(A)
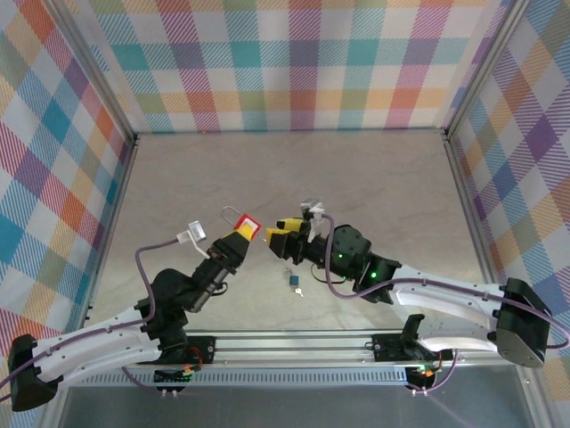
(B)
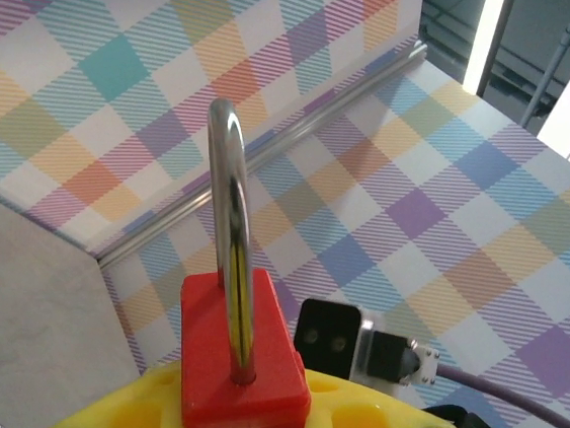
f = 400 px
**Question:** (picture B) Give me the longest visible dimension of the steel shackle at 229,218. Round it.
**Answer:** My estimate is 5 centimeters.

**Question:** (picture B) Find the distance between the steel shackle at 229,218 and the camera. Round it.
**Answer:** I'd say 6 centimeters.

